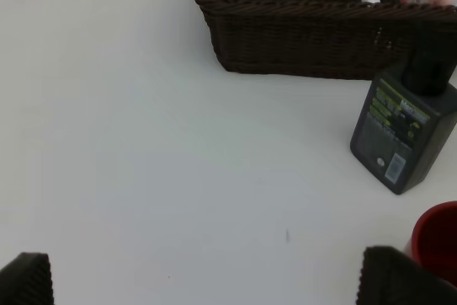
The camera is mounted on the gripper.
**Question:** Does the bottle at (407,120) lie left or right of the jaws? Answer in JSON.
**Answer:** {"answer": "right"}

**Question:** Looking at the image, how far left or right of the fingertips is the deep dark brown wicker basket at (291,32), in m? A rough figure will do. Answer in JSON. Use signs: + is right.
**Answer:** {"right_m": 0.09}

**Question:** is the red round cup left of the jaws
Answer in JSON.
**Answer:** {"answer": false}

